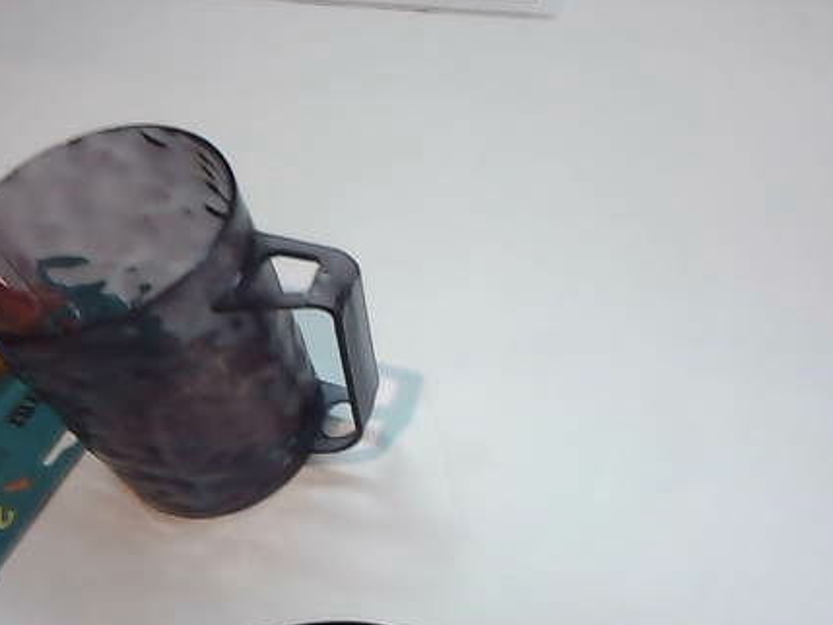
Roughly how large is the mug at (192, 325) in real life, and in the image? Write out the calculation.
True size ≈ 12.0 cm
Endpoints: (29, 162), (318, 451)
Apparent size = sqrt((318 - 29)^2 + (451 - 162)^2) = 409 px
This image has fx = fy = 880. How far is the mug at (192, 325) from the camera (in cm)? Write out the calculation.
Depth = focal length * true size / apparent size = 880 * 12.0 / 409 = 25.8 cm
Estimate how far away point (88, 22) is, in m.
0.483
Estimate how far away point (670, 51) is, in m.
0.376
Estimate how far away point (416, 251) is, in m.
0.335
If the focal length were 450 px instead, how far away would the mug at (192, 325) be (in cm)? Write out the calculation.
Depth = focal length * true size / apparent size = 450 * 12.0 / 409 = 13.2 cm
